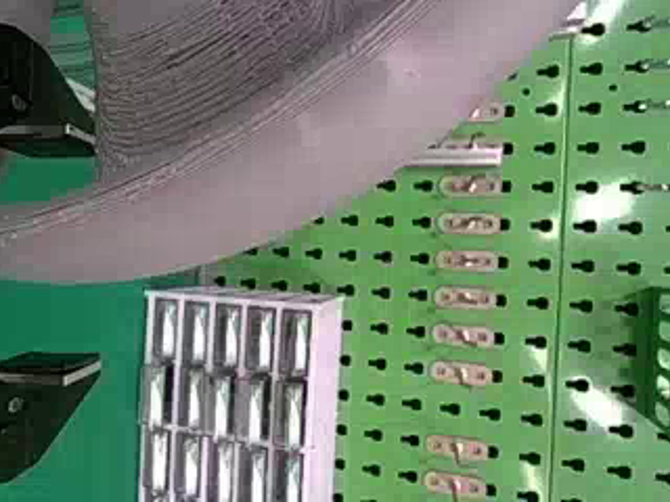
In this image, the depth of pixel column 68, row 442 is roughly 17 inches.
The real-world distance between pixel column 465, row 450 and pixel column 287, row 302 is approximately 13 inches.
From where the picture was taken, pixel column 465, row 450 is about 24 inches away.
Of pixel column 287, row 302 and pixel column 516, row 160, the one in front from the camera's view is pixel column 287, row 302.
From the viewpoint of this photo, pixel column 298, row 367 is 19 inches away.
Measured from the camera, pixel column 195, row 323 is 21 inches away.
